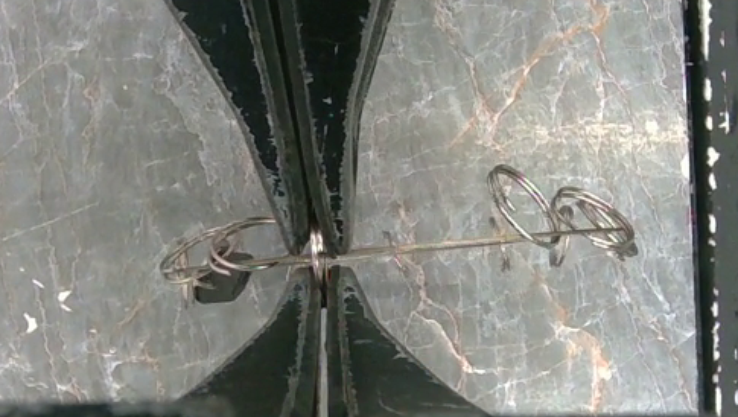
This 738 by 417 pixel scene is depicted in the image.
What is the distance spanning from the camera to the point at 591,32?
1.123 feet

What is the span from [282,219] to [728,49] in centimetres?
29.8

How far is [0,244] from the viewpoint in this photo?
1.197 feet

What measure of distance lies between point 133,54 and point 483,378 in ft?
0.85

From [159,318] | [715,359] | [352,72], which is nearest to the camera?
[352,72]

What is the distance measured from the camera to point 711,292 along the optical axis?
32.6cm

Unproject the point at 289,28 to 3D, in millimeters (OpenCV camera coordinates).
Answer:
(-11, -26, 92)

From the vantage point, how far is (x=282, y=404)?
0.08 meters

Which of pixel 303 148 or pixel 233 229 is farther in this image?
pixel 233 229

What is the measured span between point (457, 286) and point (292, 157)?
0.784 feet

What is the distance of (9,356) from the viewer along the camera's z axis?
35.8cm

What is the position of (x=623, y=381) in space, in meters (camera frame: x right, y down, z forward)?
(0.123, 0.084, 0.327)

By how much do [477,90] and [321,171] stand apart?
0.25 meters

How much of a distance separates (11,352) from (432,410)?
14.05 inches

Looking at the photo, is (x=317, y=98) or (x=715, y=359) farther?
(x=715, y=359)

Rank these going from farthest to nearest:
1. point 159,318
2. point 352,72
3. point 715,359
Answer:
point 159,318 → point 715,359 → point 352,72

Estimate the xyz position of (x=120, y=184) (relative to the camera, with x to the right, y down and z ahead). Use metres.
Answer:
(-0.139, -0.013, 0.360)

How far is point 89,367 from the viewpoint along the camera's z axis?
35.3cm

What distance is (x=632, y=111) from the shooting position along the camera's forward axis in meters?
0.34

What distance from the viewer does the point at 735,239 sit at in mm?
327

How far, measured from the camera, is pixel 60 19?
37.3 centimetres

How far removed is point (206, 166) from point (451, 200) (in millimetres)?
133

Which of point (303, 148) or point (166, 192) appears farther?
point (166, 192)
